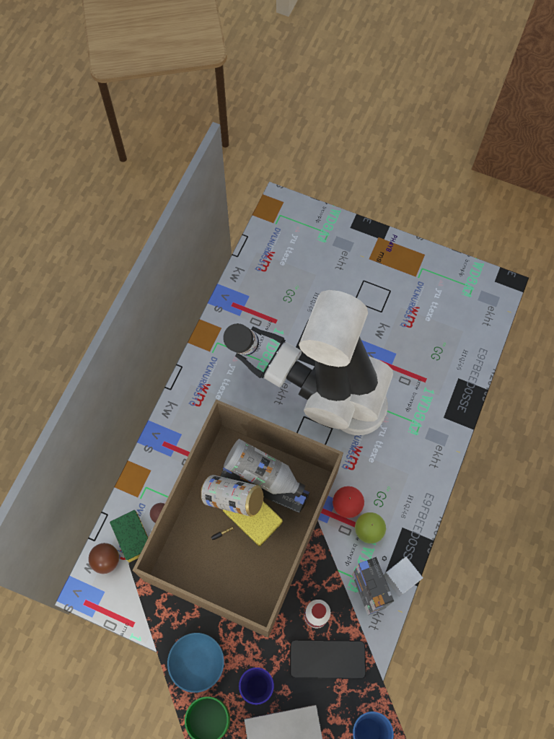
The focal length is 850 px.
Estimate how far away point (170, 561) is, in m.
1.902
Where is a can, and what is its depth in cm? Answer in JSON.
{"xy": [232, 495], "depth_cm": 177.9}
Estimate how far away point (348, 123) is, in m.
3.204
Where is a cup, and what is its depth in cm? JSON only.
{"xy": [256, 685], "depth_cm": 180.9}
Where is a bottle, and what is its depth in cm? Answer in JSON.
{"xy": [241, 339], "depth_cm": 179.8}
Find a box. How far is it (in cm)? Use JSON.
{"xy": [372, 586], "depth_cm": 172.5}
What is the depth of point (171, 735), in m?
2.440
